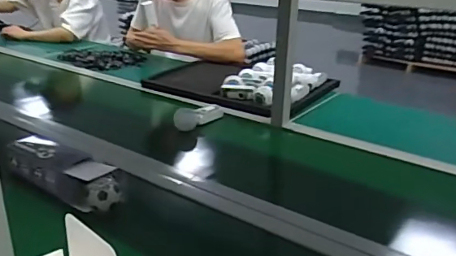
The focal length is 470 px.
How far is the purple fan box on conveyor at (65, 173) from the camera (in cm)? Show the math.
Edges: (7, 146), (123, 197)
Real span ~ 25.9 cm
Span in the image = sqrt((123 - 7)**2 + (197 - 146)**2) = 127 px
Distance from the camera = focal length * real span / span in the image = 470 * 25.9 / 127 = 95.9 cm
